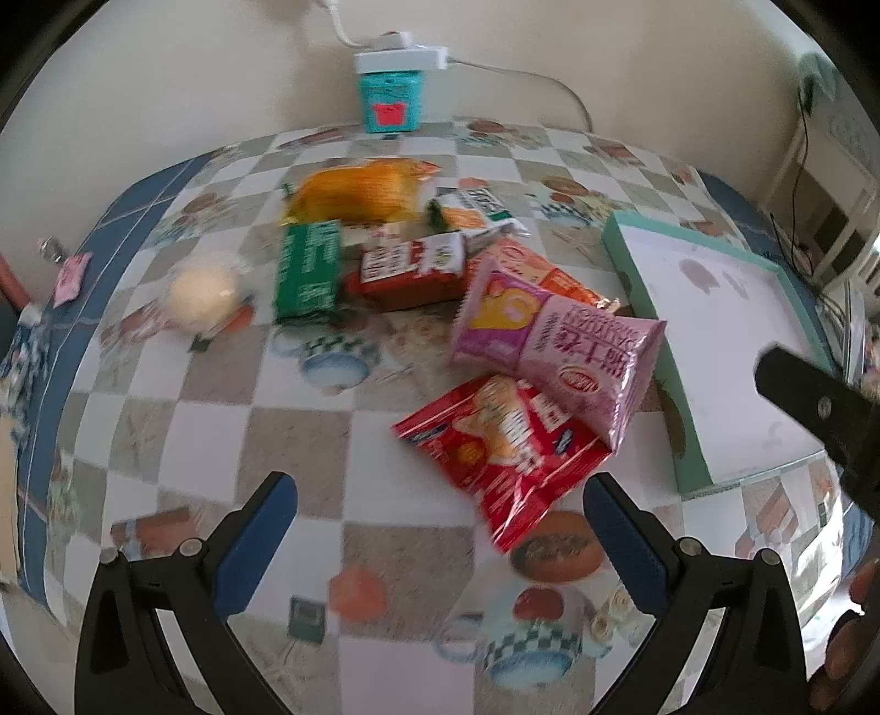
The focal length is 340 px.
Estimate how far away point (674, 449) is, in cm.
17.5
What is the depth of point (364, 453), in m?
0.180
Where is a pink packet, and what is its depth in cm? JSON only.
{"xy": [591, 358], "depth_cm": 13.8}
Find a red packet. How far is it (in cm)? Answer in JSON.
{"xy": [499, 438], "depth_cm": 14.2}
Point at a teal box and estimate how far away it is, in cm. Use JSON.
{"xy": [389, 95], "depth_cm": 31.2}
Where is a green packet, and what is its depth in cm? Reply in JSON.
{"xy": [307, 281], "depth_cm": 20.0}
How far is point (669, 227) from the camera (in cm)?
24.6
